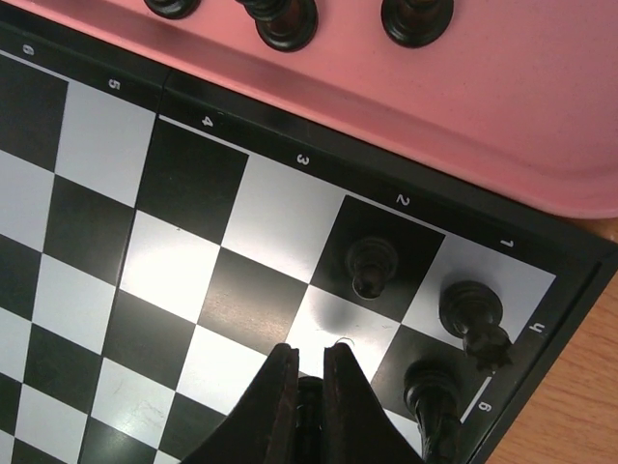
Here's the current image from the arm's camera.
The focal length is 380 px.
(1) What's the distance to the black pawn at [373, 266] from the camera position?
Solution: It's 9.9 cm away.
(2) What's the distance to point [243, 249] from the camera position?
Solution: It's 12.4 cm away.
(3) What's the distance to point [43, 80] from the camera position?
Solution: It's 12.2 cm away.
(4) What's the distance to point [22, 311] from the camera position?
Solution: It's 14.9 cm away.
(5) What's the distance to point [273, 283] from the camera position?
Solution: It's 12.5 cm away.
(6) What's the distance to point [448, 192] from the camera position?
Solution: It's 10.8 cm away.
